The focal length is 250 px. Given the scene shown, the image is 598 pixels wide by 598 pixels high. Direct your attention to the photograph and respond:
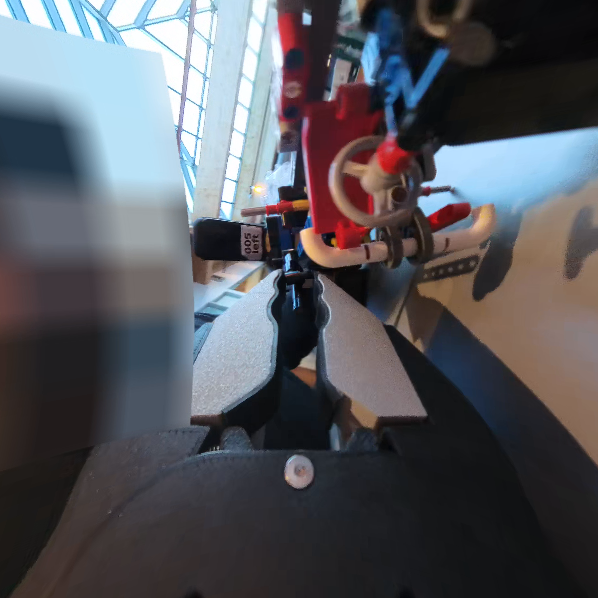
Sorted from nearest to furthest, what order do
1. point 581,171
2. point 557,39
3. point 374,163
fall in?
point 557,39
point 374,163
point 581,171

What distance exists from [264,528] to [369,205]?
0.096m

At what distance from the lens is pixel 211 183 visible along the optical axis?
495.7 cm

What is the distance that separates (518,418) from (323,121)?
114 mm

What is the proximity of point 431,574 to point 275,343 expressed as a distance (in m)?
0.062

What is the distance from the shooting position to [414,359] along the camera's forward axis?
3.15 inches

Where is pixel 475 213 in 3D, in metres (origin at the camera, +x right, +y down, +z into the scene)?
(0.074, -0.036, 0.105)

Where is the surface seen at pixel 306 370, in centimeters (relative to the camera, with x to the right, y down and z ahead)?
(1.7, 15.9, 55.7)

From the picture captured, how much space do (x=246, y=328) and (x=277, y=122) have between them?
2.95 inches

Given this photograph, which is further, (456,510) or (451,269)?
(451,269)

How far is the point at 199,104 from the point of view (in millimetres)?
4851

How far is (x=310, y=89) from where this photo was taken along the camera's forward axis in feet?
0.225

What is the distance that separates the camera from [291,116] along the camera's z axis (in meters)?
0.077

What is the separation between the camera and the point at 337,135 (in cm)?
8.0

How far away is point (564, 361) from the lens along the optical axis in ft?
0.244

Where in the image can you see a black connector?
(292, 288)

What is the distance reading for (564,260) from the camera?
0.270 ft

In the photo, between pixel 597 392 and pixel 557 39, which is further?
pixel 597 392
